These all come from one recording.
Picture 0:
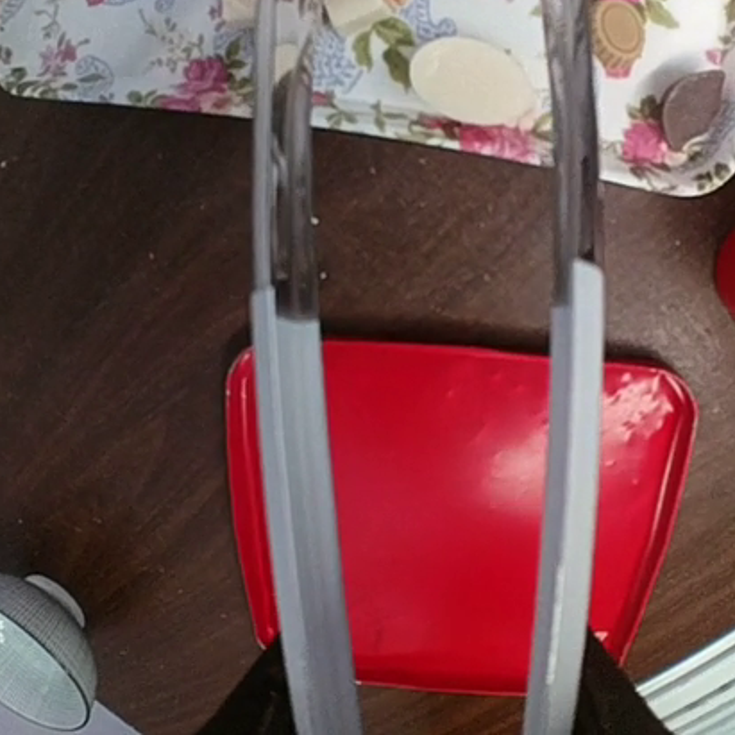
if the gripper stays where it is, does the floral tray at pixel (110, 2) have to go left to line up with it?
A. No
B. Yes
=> A. No
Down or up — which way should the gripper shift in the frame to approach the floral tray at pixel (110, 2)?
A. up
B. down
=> A. up
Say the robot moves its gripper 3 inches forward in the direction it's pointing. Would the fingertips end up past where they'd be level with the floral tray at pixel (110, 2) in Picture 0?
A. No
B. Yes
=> A. No
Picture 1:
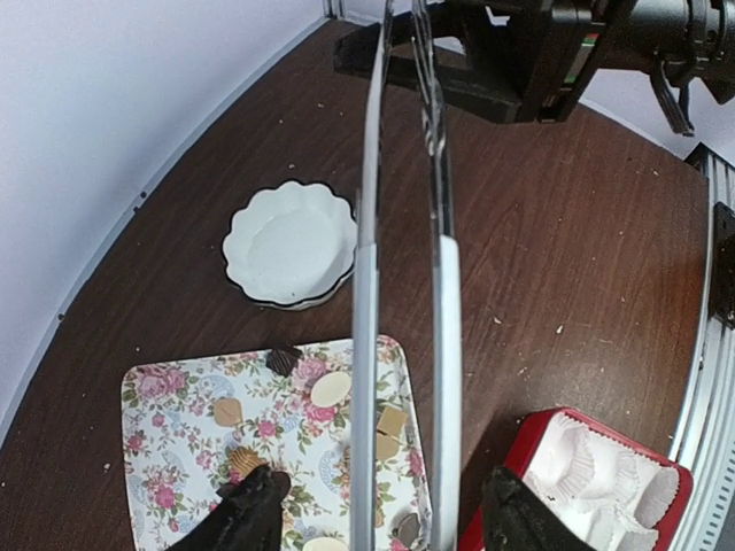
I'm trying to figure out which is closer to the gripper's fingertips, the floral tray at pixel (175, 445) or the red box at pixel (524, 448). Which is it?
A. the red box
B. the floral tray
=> A. the red box
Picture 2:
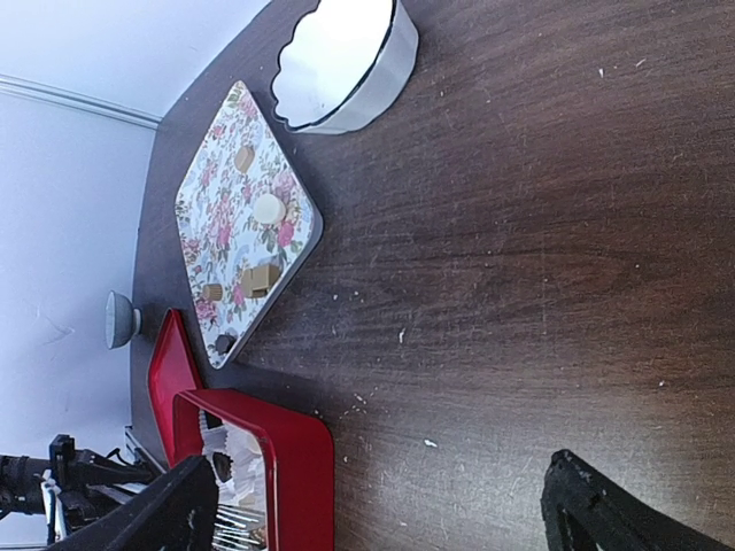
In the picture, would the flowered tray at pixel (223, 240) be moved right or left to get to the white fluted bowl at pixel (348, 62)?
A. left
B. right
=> B. right
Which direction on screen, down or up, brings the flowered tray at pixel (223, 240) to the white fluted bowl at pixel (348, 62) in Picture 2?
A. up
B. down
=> A. up
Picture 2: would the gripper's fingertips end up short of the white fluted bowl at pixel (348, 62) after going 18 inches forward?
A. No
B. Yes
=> A. No
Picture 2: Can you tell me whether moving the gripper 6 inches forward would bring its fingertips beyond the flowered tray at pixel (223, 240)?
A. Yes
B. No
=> B. No
